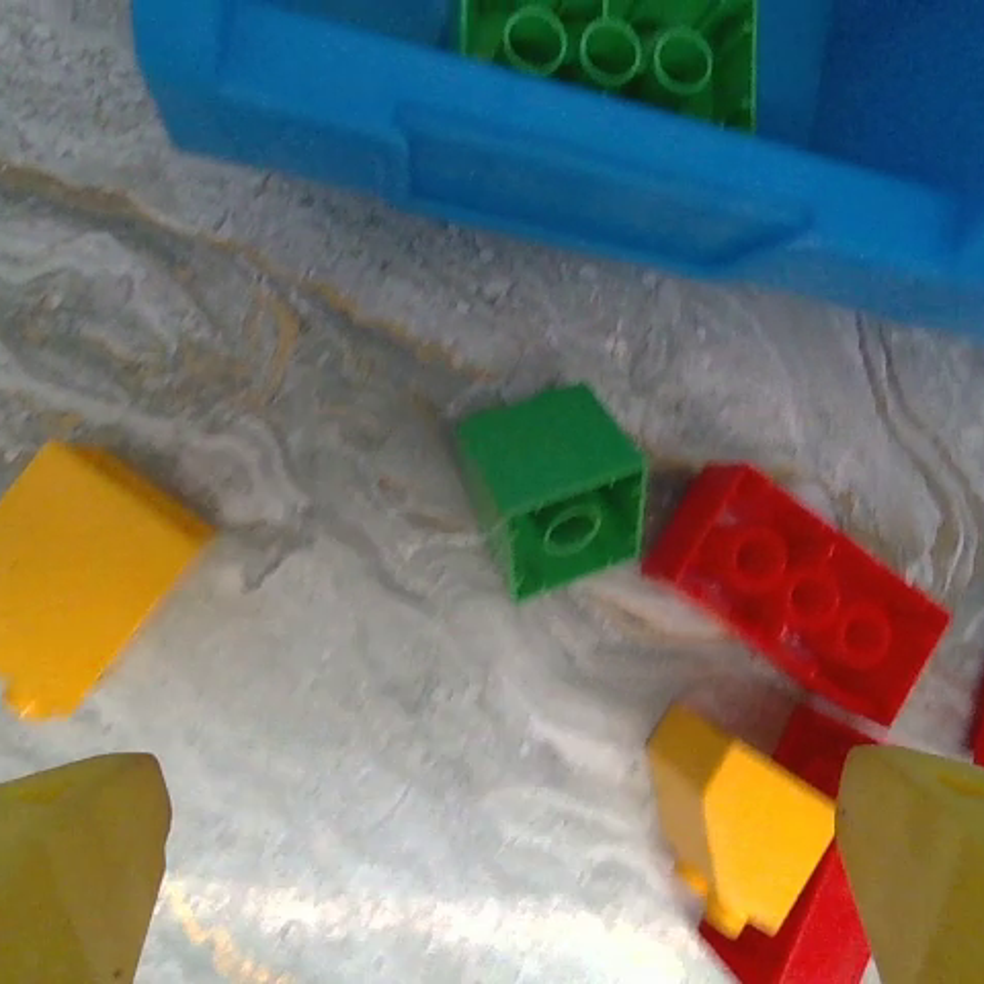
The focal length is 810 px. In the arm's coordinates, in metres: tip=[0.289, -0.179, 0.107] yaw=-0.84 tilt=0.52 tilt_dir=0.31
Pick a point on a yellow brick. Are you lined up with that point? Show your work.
Yellow brick: at (58, 575)
Where the gripper would land: (405, 659)
Error right in the picture ≈ -0.064 m
Error up in the picture ≈ 0.023 m
Picture right, in the arm's axes = (cos(yaw), sin(yaw)) = (cos(-0.84), sin(-0.84)) = (0.667, -0.745)
Picture up, in the arm's axes = (-sin(yaw), cos(yaw)) = (0.745, 0.667)
Move = error right × picture right + error up × picture up = -0.064 × (0.667, -0.745) + 0.023 × (0.745, 0.667) = (-0.026, 0.063) m
Goal = tip + move = (0.289, -0.179) + (-0.026, 0.063) = (0.263, -0.116) m
Length of the move = √((-0.026)² + 0.063²) = 0.068 m
Lined up (within 0.02 m)? 0.068 ≥ 0.02, so no
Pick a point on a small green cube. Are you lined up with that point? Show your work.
Small green cube: at (550, 488)
Where the gripper would land: (405, 659)
Error right in the picture ≈ 0.024 m
Error up in the picture ≈ 0.037 m
Picture right, in the arm's axes = (cos(yaw), sin(yaw)) = (cos(-0.84), sin(-0.84)) = (0.667, -0.745)
Picture up, in the arm's axes = (-sin(yaw), cos(yaw)) = (0.745, 0.667)
Move = error right × picture right + error up × picture up = 0.024 × (0.667, -0.745) + 0.037 × (0.745, 0.667) = (0.044, 0.007) m
Goal = tip + move = (0.289, -0.179) + (0.044, 0.007) = (0.333, -0.172) m
Length of the move = √(0.044² + 0.007²) = 0.045 m
Lined up (within 0.02 m)? 0.045 ≥ 0.02, so no
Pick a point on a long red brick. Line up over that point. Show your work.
Long red brick: at (796, 591)
Where the gripper would land: (405, 659)
Error right in the picture ≈ 0.086 m
Error up in the picture ≈ 0.015 m
Picture right, in the arm's axes = (cos(yaw), sin(yaw)) = (cos(-0.84), sin(-0.84)) = (0.667, -0.745)
Picture up, in the arm's axes = (-sin(yaw), cos(yaw)) = (0.745, 0.667)
Move = error right × picture right + error up × picture up = 0.086 × (0.667, -0.745) + 0.015 × (0.745, 0.667) = (0.069, -0.054) m
Goal = tip + move = (0.289, -0.179) + (0.069, -0.054) = (0.358, -0.233) m
Length of the move = √(0.069² + (-0.054)²) = 0.088 m
Lined up before moving (within 0.02 m)? 0.088 ≥ 0.02, so no
